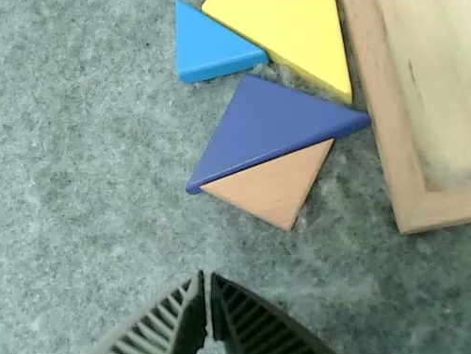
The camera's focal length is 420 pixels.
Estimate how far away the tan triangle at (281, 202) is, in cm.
14.2
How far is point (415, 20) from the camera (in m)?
0.14
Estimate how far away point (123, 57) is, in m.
0.18
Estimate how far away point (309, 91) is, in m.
0.15
